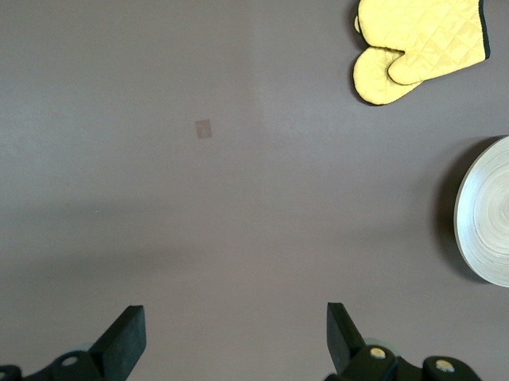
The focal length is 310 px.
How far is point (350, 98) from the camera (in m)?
0.535
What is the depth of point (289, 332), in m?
0.577
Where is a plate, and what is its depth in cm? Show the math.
Position in the image: (481, 209)
Opposite edges: (481, 154), (481, 276)
Size in the image = 276 - 154 = 122 px
Real size ≈ 22.7 cm
Depth = focal length * real size / size in the image = 310 * 22.7 / 122 = 57.7 cm
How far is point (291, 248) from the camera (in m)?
0.556
